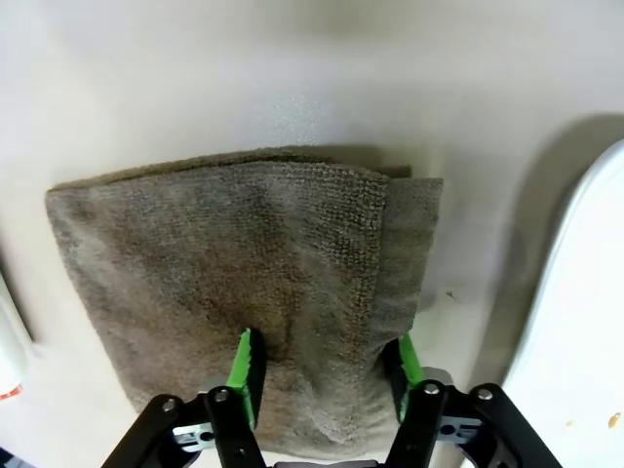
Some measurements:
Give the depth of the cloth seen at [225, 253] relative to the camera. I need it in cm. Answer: 13.0
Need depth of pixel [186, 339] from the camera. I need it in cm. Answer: 14.8
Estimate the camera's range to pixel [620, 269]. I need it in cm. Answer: 12.8
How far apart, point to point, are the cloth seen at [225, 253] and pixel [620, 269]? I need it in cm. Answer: 18.4
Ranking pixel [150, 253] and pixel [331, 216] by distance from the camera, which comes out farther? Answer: pixel [150, 253]
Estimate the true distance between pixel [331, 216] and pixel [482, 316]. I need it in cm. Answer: 8.8
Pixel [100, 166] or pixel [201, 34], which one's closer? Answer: pixel [201, 34]
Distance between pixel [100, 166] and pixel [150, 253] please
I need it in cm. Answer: 4.3
